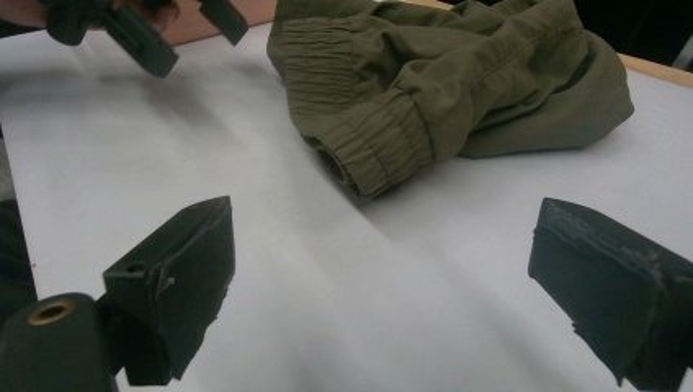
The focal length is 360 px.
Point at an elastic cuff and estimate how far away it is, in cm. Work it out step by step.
Pixel: (371, 147)
Opposite edges: (353, 107), (392, 185)
Size in pixels = sqrt((392 - 353)**2 + (185 - 107)**2) = 87 px
True size ~ 5.1 cm
Distance = focal length * true size / size in pixels = 360 * 5.1 / 87 = 21.1 cm
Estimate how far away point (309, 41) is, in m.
0.25
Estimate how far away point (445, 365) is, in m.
0.15
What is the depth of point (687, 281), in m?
0.06
